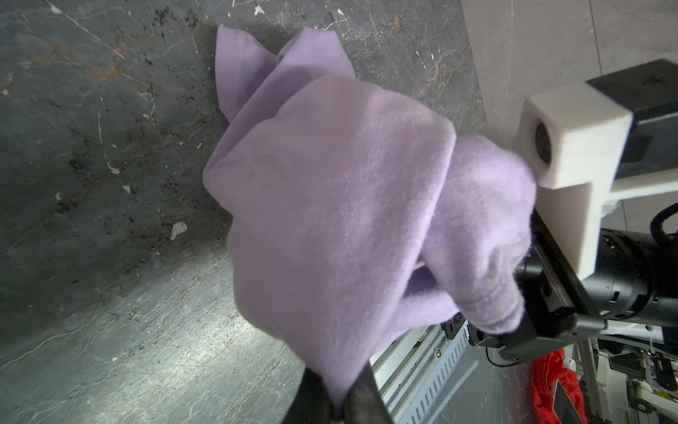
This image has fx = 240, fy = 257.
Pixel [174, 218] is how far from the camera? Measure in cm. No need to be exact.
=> Maybe 17 cm.
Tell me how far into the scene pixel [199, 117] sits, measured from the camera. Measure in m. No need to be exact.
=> Around 0.19 m.
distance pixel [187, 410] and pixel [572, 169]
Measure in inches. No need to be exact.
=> Just about 10 in.
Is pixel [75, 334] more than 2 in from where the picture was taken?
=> Yes
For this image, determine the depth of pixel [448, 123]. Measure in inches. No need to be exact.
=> 3 in.
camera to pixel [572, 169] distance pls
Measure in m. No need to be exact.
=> 0.10 m, roughly.
